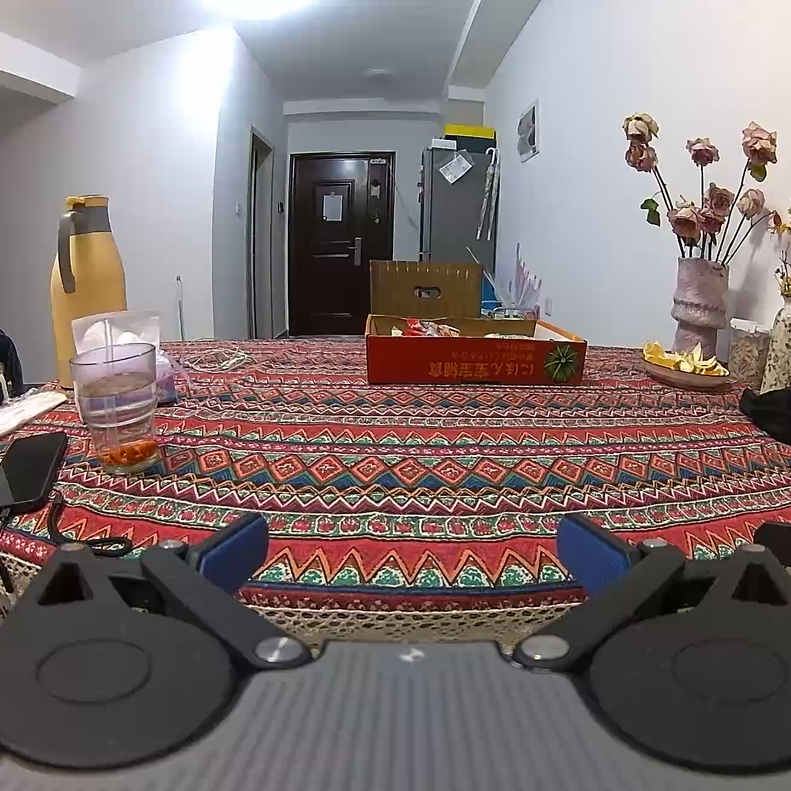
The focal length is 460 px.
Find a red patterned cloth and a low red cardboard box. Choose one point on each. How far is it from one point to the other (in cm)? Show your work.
Red patterned cloth: at (422, 501), depth ≈ 33.4 cm
Low red cardboard box: at (554, 358), depth ≈ 63.5 cm
Offset across the image ≈ 24.0 cm
Depth offset = 63.5 - 33.4 = 30.1 cm
Total distance = √(offset across the image² + depth offset²) = √(24.0² + 30.1²) = 38.5 cm
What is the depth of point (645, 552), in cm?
9.2
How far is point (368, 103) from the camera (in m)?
4.006
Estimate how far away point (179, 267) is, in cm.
263.8
